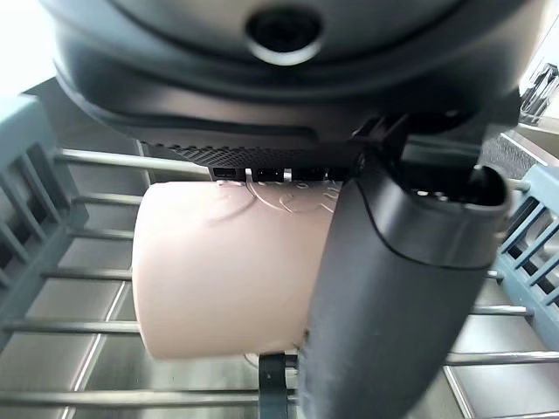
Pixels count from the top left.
[request] How far away from the viewer does the surface at (x=198, y=349) sit?
a. 0.193 m
b. 0.090 m
c. 0.415 m
[reply] b
[request] Check: the surface at (x=402, y=397) nearer than 0.1 m to camera?
a. No
b. Yes
[reply] b
[request] depth of the surface at (x=300, y=294) relative to the surface at (x=301, y=56), how much more
a. 0.041 m
b. 0.172 m
c. 0.066 m
d. 0.107 m
[reply] a
[request] So which is further, the surface at (x=251, y=292) or the surface at (x=41, y=264)?
a. the surface at (x=41, y=264)
b. the surface at (x=251, y=292)
[reply] a
[request] Please tell me the depth of the surface at (x=152, y=227) as seen from the camera.
a. 0.166 m
b. 0.023 m
c. 0.085 m
d. 0.044 m
[reply] c
[request] Please determine how far apart the surface at (x=152, y=227) and the surface at (x=251, y=292) are.
a. 0.167 m
b. 0.038 m
c. 0.080 m
[reply] b
[request] How far do you reckon the surface at (x=402, y=397) is from the surface at (x=41, y=264)?
a. 0.169 m
b. 0.090 m
[reply] a
[request] Based on this photo, what's the distance between the surface at (x=198, y=349) and the surface at (x=300, y=294)?
a. 0.041 m
b. 0.022 m
[reply] a
